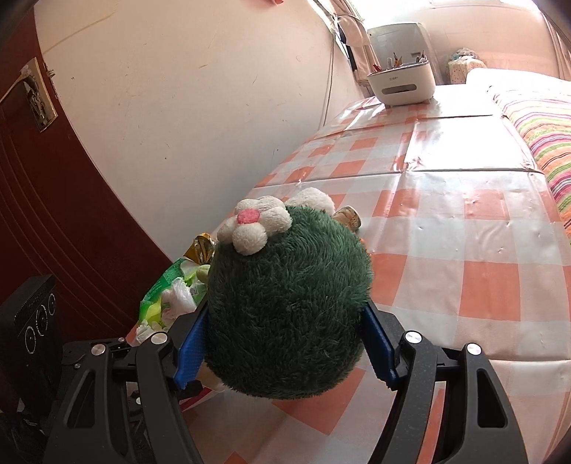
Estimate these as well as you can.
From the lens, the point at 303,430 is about 0.12 m away.
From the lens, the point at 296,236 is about 0.09 m away.
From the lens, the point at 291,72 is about 0.84 m away.
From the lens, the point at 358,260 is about 0.10 m away.
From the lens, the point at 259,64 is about 0.72 m away.
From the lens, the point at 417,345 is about 0.06 m away.
